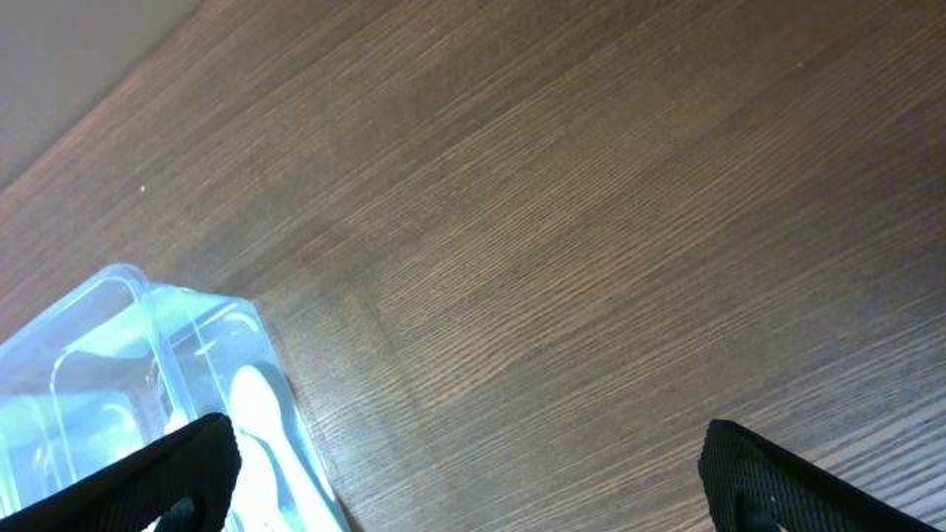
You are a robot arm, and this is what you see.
**Question:** Which way is the white utensil located at [254, 411] from the fingertips, left or right, and how far, in mm?
**Answer:** left by 147mm

**Question:** By how much should the gripper move forward to bring its tips level with the white utensil located at [254, 411], in mm?
**Answer:** 182mm

